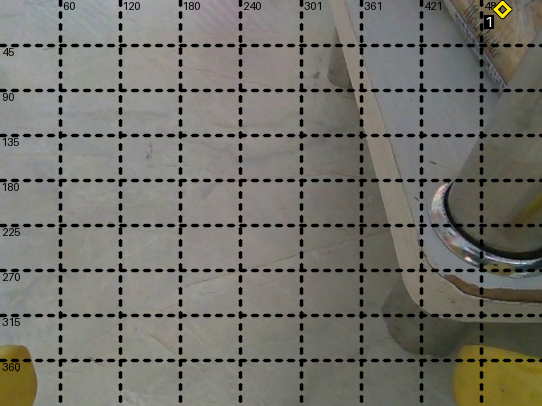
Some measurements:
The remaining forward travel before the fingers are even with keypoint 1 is 7.8 centimetres.
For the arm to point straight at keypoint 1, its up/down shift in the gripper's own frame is 7.3 centimetres up.
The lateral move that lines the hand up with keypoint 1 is 8.3 centimetres to the right.
